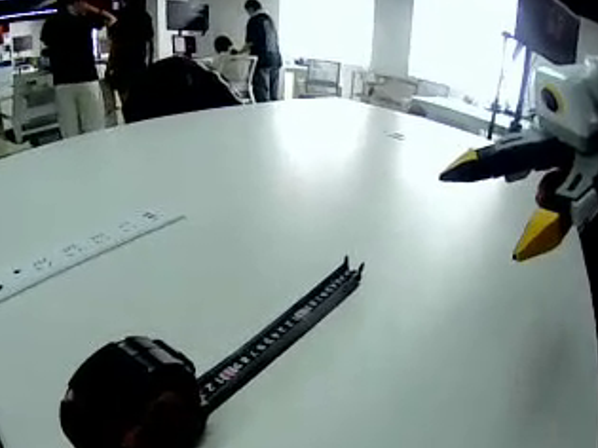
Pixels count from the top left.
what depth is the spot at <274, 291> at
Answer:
405 mm, roughly.
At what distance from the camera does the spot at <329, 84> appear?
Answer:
That's 5545 mm.
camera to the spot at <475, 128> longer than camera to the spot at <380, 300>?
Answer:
Yes
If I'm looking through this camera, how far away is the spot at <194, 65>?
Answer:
Roughly 1551 mm from the viewpoint.
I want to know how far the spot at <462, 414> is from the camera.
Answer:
284 mm, roughly.
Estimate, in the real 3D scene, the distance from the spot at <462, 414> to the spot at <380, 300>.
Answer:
The distance is about 157 mm.
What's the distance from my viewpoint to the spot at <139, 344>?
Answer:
It's about 204 mm away.
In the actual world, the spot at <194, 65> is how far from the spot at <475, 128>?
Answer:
About 2564 mm, straight-line.
